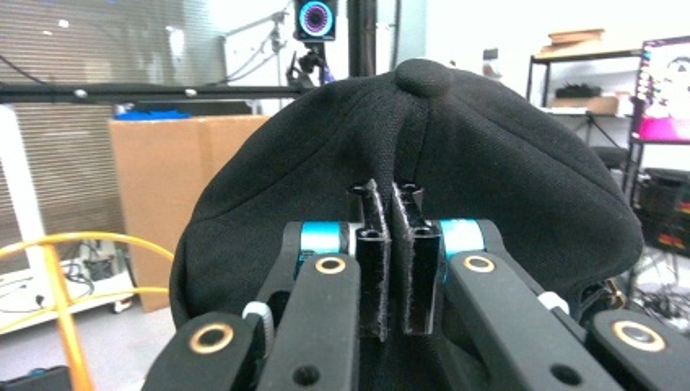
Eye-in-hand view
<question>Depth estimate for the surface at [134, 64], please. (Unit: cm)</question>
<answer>203.0 centimetres</answer>
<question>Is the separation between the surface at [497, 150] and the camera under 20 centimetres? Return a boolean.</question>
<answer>true</answer>
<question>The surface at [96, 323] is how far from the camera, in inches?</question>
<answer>63.5 inches</answer>
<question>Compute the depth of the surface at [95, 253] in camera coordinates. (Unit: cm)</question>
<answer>186.4 centimetres</answer>
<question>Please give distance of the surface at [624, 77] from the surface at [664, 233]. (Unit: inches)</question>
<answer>45.6 inches</answer>
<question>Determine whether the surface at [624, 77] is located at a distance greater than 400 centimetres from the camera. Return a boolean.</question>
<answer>false</answer>
